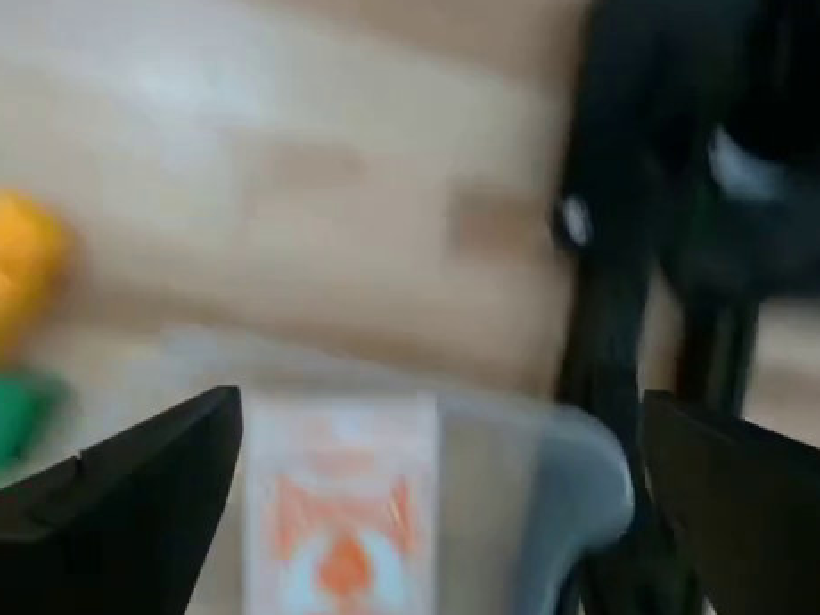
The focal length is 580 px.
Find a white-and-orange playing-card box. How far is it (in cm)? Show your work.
Pixel: (343, 451)
Endpoints: (246, 512), (435, 512)
Size in pixels = 435 − 246 = 189 px
Actual size ≈ 7.3 cm
Distance from the camera = focal length × actual size / size in pixels = 580 × 7.3 / 189 = 22.4 cm
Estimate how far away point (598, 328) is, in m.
0.222
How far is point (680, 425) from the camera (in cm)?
9.4
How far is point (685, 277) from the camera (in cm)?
22.2
